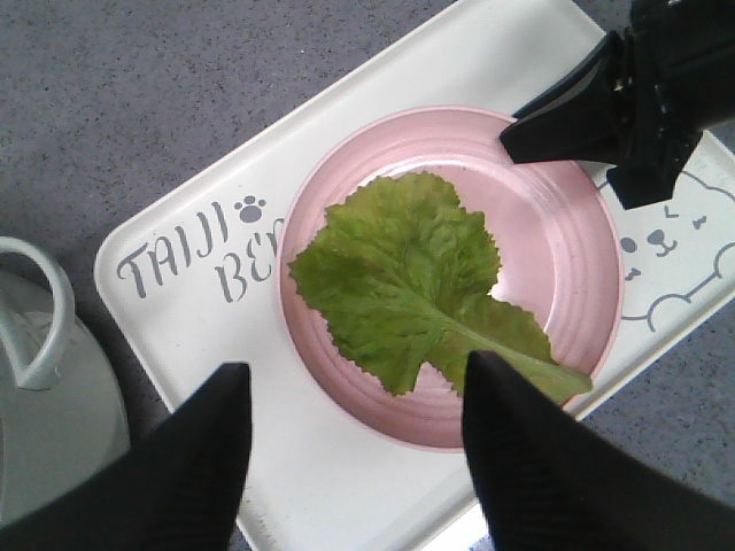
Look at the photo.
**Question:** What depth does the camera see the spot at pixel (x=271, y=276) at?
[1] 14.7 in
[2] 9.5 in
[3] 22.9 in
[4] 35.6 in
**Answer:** 1

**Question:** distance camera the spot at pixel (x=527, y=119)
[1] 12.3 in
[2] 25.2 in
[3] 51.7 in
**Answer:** 1

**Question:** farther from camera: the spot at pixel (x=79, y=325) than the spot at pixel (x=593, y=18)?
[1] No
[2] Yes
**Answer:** 1

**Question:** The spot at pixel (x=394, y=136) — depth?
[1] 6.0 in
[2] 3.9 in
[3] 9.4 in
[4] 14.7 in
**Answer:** 4

